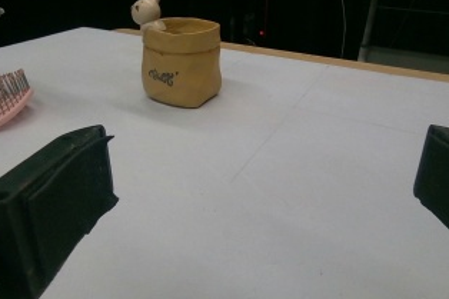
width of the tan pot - 76 mm
